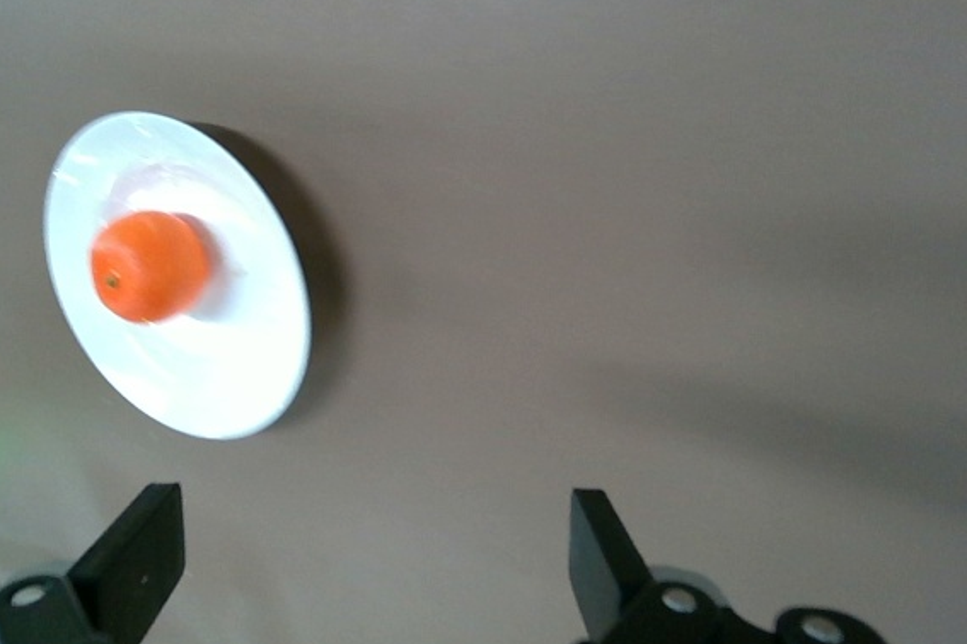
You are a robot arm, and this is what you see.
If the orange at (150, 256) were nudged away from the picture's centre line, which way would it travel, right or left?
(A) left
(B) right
A
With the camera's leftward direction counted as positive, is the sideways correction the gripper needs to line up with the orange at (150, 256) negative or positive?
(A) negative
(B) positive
B
